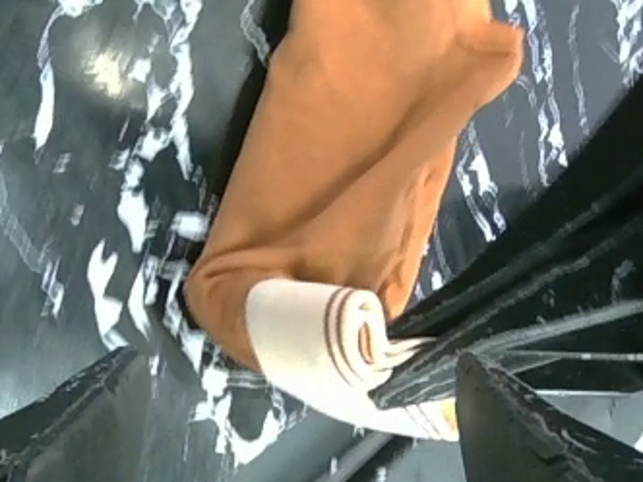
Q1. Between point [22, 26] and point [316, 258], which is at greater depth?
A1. Comparing point [316, 258] and point [22, 26], the more distant object is point [316, 258].

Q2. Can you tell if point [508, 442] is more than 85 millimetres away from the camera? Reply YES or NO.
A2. YES

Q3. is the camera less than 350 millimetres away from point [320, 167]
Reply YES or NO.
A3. YES

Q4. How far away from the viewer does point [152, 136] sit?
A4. The distance between the camera and point [152, 136] comes out to 218 millimetres.

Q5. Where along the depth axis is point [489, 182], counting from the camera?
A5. The camera sees point [489, 182] at a depth of 334 millimetres.

